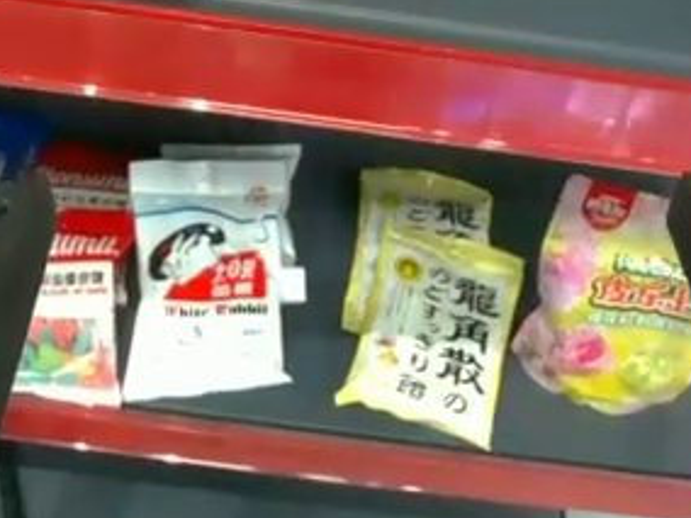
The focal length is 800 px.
> Determine whether the spot at (677,312) or the spot at (54,497) is closer to the camera.
(a) the spot at (677,312) (b) the spot at (54,497)
(a)
> Determine whether the spot at (35,122) or the spot at (366,83) is closer to the camera.
(a) the spot at (35,122) (b) the spot at (366,83)
(b)
> Determine whether the spot at (590,307) or the spot at (448,30) is closer to the camera.
(a) the spot at (590,307) (b) the spot at (448,30)
(b)
> What's the range from the camera to the spot at (660,412)?
(a) 72 centimetres (b) 37 centimetres
(a)
> Next, the distance between the spot at (677,312) and the spot at (54,497).
(a) 76 centimetres (b) 38 centimetres (c) 153 centimetres (d) 19 centimetres
(a)
